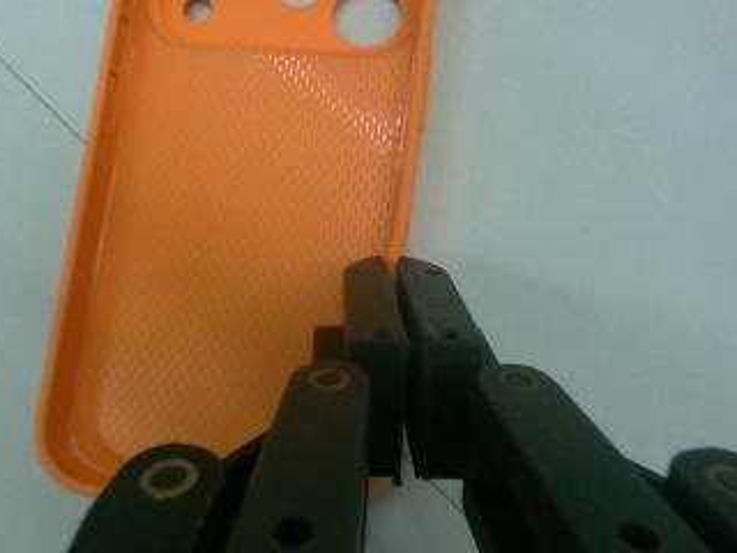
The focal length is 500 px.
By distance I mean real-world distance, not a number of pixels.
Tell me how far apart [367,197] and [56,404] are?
0.241 feet

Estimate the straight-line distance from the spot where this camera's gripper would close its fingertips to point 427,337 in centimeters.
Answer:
3.9

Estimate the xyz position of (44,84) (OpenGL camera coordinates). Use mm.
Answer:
(-87, 52, -130)

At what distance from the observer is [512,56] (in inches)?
4.72

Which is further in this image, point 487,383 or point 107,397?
point 107,397

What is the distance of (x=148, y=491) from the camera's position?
0.051m

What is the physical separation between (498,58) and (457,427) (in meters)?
0.089

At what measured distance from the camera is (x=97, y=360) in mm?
99

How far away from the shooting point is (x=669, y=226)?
0.367 feet

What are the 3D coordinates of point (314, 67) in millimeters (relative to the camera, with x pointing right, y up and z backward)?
(-11, 44, -104)

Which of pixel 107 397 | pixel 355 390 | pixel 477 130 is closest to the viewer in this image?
pixel 355 390

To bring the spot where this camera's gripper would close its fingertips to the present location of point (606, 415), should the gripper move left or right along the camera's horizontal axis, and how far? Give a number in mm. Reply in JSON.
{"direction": "right", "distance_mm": 47}

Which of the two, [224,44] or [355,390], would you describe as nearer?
[355,390]

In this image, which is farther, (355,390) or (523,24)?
(523,24)

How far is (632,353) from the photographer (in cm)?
10.9

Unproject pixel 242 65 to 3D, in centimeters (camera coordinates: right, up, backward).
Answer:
(-2.7, 4.5, -10.6)

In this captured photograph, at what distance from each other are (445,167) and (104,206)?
76mm

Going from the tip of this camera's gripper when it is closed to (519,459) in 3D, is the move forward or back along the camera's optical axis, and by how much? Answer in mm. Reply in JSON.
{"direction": "back", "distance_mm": 56}

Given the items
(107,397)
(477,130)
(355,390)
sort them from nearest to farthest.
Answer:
(355,390) < (107,397) < (477,130)

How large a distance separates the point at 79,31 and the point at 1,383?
95 millimetres

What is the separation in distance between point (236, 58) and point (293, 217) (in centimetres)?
3.8

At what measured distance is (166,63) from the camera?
0.108 meters

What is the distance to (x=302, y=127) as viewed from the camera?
0.335 feet

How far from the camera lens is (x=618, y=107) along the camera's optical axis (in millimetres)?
116

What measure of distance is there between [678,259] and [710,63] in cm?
4.6

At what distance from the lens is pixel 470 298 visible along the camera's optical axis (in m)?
0.113

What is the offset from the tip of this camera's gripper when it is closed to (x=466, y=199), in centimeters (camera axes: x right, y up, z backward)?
(1.9, 2.4, -0.4)
